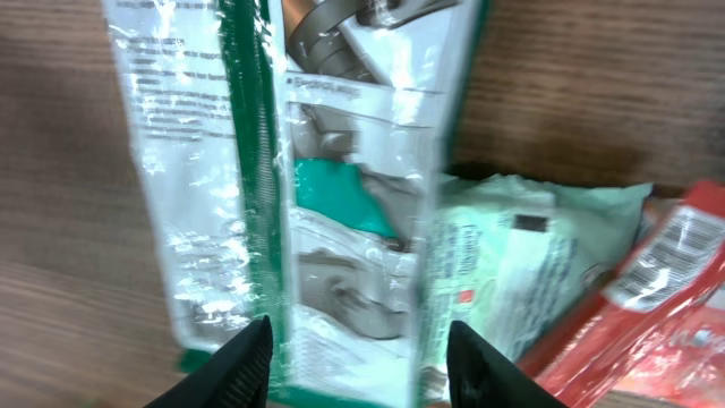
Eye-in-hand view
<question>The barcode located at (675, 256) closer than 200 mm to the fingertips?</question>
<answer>Yep.</answer>
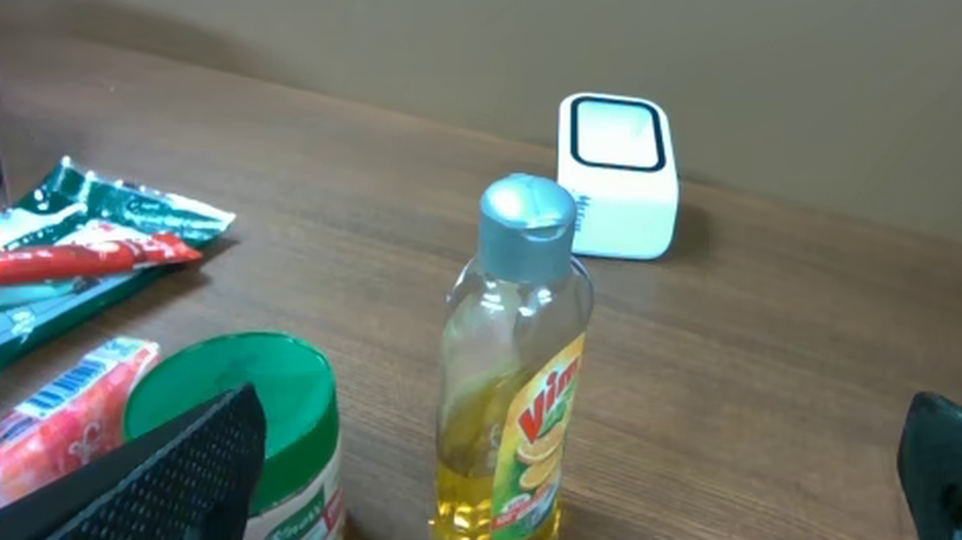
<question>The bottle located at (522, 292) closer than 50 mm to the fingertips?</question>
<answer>Nope.</answer>
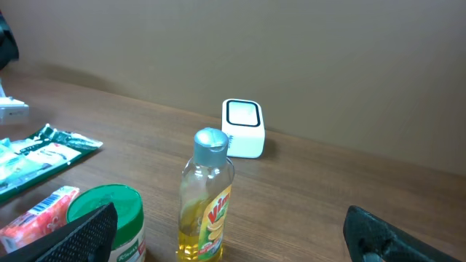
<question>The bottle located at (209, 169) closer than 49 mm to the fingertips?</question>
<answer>Nope.</answer>
